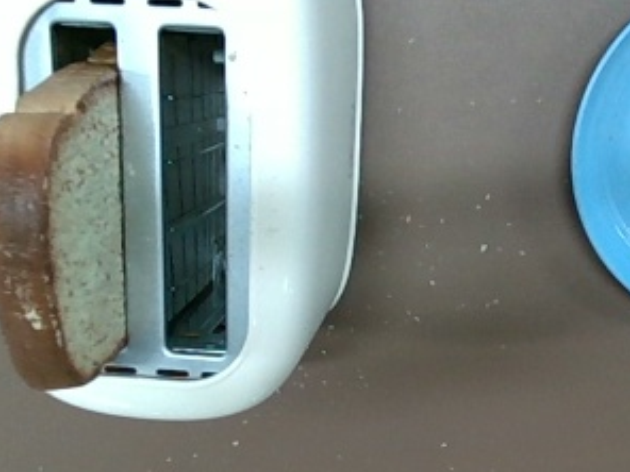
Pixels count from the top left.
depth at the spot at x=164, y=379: 34.5 centimeters.
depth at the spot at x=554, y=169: 45.8 centimeters.
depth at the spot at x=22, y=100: 28.2 centimeters.
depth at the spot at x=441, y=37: 45.3 centimeters.
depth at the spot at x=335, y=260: 41.1 centimeters.
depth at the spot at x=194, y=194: 35.8 centimeters.
